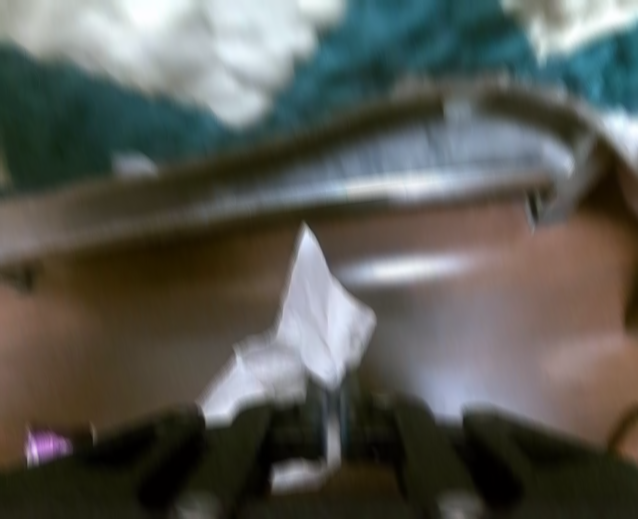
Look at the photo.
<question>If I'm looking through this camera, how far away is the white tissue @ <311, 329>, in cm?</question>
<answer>Roughly 12.3 cm</answer>
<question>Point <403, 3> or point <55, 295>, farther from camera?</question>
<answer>Point <55, 295></answer>
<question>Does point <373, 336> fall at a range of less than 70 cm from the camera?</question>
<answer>Yes</answer>
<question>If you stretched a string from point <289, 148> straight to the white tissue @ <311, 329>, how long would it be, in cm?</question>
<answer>Roughly 20.1 cm</answer>
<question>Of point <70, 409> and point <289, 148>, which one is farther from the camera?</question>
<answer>Point <70, 409></answer>
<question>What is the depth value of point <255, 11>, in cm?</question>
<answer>Roughly 12.5 cm</answer>
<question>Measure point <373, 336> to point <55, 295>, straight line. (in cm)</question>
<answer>Roughly 35.4 cm</answer>
